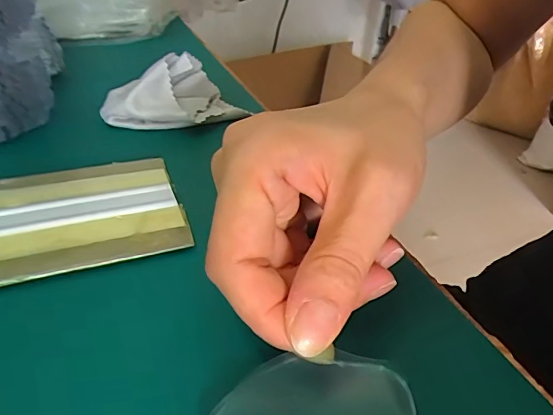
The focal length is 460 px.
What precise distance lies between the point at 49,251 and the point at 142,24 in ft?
0.987

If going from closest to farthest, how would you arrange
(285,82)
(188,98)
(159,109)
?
(159,109) → (188,98) → (285,82)

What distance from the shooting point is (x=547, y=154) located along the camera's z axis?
1.731 meters

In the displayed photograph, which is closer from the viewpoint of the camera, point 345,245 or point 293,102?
point 345,245

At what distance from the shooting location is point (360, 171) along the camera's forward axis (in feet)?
0.486

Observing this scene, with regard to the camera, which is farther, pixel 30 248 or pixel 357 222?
pixel 30 248

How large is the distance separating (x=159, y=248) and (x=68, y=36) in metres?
0.294

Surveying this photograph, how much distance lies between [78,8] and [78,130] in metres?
0.169

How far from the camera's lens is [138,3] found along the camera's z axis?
402mm

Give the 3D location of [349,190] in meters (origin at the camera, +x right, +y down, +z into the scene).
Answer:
(0.024, -0.005, 0.148)

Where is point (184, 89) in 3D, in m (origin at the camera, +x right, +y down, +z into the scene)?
(-0.061, -0.078, 0.301)

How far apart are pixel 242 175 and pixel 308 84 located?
1.255 meters

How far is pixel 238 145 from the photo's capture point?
145 millimetres

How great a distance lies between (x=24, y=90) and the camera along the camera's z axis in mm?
260

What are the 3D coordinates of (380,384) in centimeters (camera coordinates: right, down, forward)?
(3.6, 6.2, 15.9)

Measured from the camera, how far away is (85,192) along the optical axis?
0.216 m

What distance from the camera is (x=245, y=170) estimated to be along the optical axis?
0.143 metres

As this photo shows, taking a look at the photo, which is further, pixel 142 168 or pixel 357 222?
pixel 142 168

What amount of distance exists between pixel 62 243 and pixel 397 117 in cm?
14.5

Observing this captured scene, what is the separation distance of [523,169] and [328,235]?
6.055 feet

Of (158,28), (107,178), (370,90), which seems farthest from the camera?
(158,28)

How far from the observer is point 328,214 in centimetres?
15.0

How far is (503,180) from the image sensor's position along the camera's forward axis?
5.660 feet
